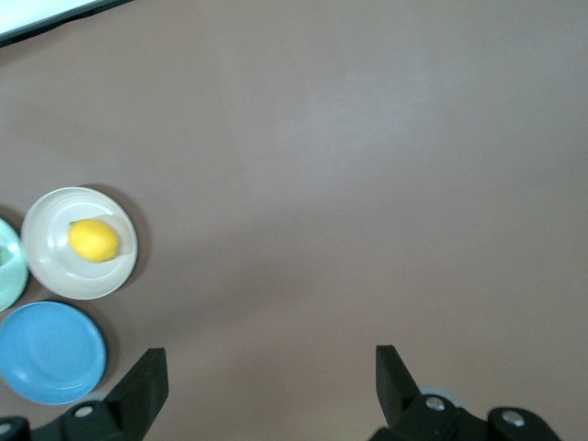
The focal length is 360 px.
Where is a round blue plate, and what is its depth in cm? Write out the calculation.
Position in the image: (51, 346)
Opposite edges: (53, 302), (53, 404)
Size in the image = 404 - 302 = 102 px
True size: about 18.3 cm
Distance = focal length * true size / size in the image = 360 * 18.3 / 102 = 64.6 cm
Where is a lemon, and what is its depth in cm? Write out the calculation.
Position in the image: (93, 239)
Opposite edges: (93, 219), (93, 261)
Size in the image = 261 - 219 = 42 px
True size: about 7.0 cm
Distance = focal length * true size / size in the image = 360 * 7.0 / 42 = 60.0 cm
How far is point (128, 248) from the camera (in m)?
0.610
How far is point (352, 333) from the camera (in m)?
0.626
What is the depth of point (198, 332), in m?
0.634
